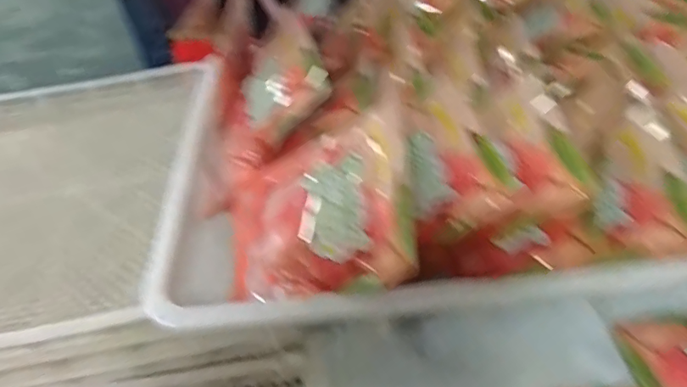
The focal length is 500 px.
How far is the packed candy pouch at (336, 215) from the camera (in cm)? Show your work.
Endpoints: (366, 111), (366, 291)
Actual size ~ 16.6 cm
Size in the image = 291 - 111 = 180 px
Depth = focal length * actual size / size in the image = 500 * 16.6 / 180 = 46.1 cm
